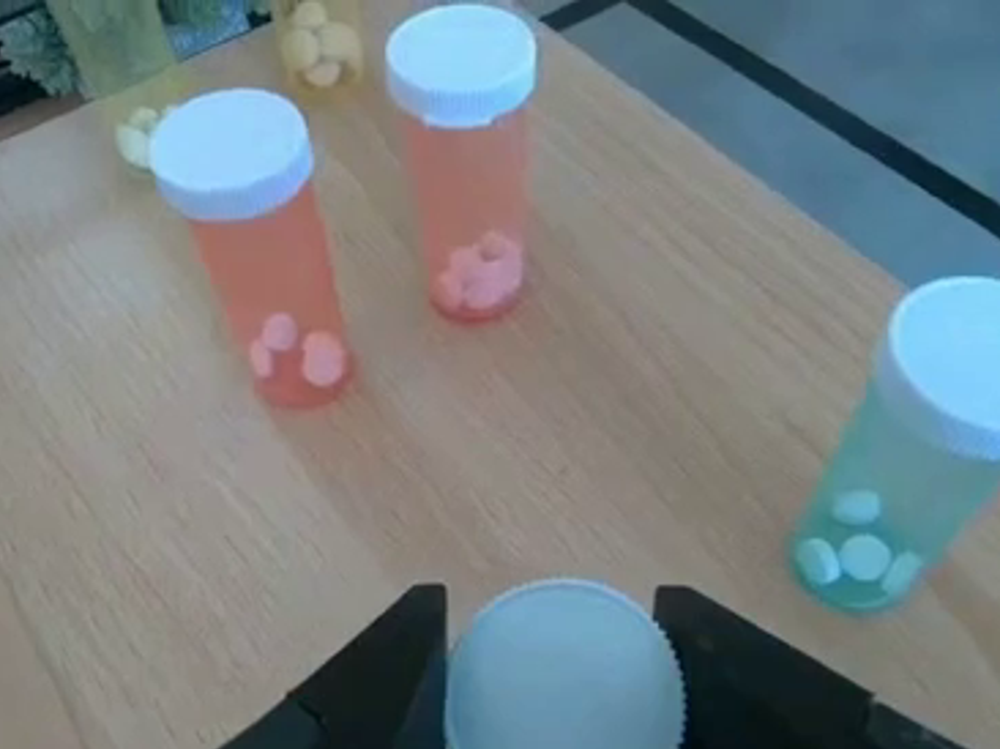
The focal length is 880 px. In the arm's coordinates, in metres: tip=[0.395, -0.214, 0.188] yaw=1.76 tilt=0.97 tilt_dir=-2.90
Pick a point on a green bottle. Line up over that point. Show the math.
Green bottle: at (553, 703)
Where the gripper would land: (549, 641)
Error right in the picture ≈ 0.000 m
Error up in the picture ≈ -0.013 m
Picture right, in the arm's axes = (cos(yaw), sin(yaw)) = (cos(1.76), sin(1.76)) = (-0.188, 0.982)
Picture up, in the arm's axes = (-sin(yaw), cos(yaw)) = (-0.982, -0.188)
Move = error right × picture right + error up × picture up = 0.000 × (-0.188, 0.982) + (-0.013) × (-0.982, -0.188) = (0.013, 0.002) m
Target = tip + move = (0.395, -0.214) + (0.013, 0.002) = (0.408, -0.212) m
Length of the move = √(0.013² + 0.002²) = 0.013 m
Lined up already (within 0.02 m)? 0.013 < 0.02, so yes
